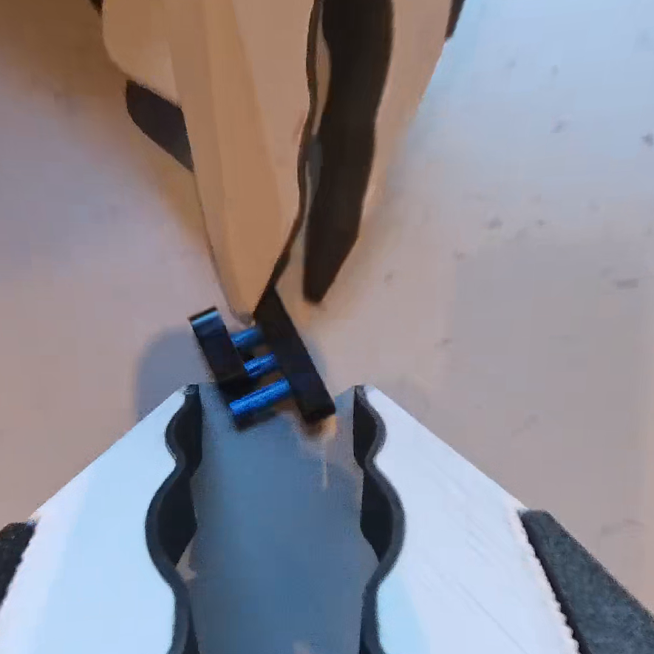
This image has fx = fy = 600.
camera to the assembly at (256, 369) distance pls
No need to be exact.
15 centimeters
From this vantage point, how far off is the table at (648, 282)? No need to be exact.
17 centimeters
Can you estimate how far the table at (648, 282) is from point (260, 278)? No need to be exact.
11 centimeters
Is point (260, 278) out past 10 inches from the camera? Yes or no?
No
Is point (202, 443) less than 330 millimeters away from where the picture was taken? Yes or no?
Yes
